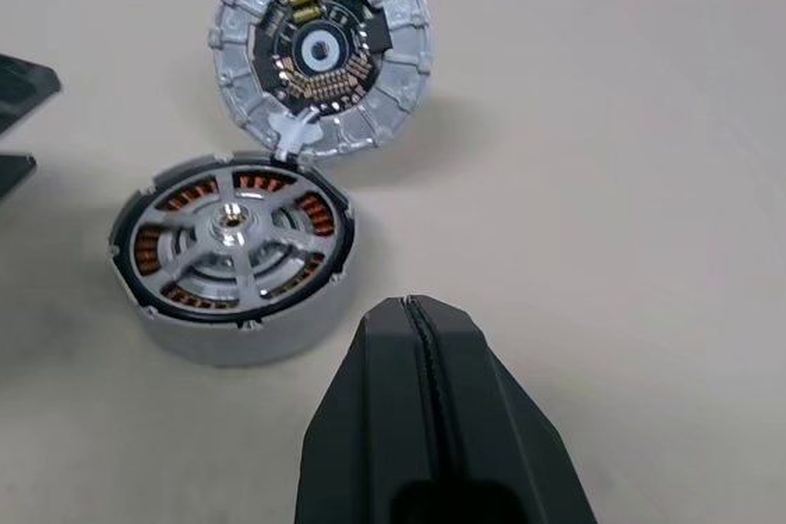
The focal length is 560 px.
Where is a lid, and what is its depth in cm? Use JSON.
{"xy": [323, 42], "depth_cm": 22.3}
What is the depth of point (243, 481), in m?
0.174
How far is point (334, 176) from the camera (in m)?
0.268
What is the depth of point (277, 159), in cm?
23.5
